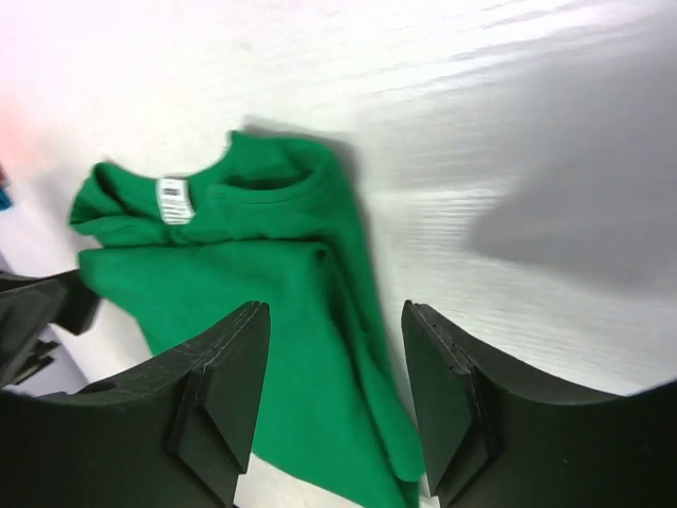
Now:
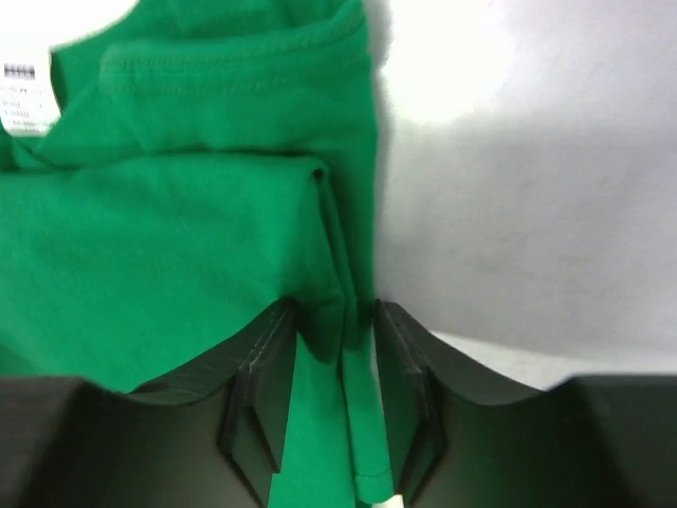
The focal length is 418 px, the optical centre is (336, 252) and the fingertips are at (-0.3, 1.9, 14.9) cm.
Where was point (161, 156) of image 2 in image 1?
[241, 241]
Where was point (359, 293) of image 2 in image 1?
[369, 329]
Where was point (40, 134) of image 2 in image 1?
[184, 224]
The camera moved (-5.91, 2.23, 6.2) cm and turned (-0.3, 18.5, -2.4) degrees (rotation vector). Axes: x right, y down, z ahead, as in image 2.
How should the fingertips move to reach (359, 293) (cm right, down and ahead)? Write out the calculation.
Match in image 1: (369, 329)
Lens distortion: small
Corrected for the turn = (369, 329) rotated by (0.3, -18.5, 2.4) degrees = (229, 327)
Disparity in x = 229 − 359 = -130 px
Pixels from centre = 229 − 336 = -107 px
Depth = (focal length × move right − pixels from centre × move ahead) ÷ disparity = (418 × (-5.91) − (-107) × 6.2) ÷ (-130) = (-2470.38 − (-663.4)) ÷ (-130) = -1806.98 ÷ (-130) = 13.9 cm
Right of the camera = (x − centre x) × depth ÷ focal length = (359 − 336) × 13.9 ÷ 418 = 0.8 cm
Down from the camera = (y − centre y) × depth ÷ focal length = (293 − 252) × 13.9 ÷ 418 = 1.4 cm
Offset = (right, down, depth) − fingertips = (0.8, 1.4, 13.9) − (-0.3, 1.9, 14.9) = (1.1, -0.5, -1.0) cm
Would closing now pinch that exact spot? maybe
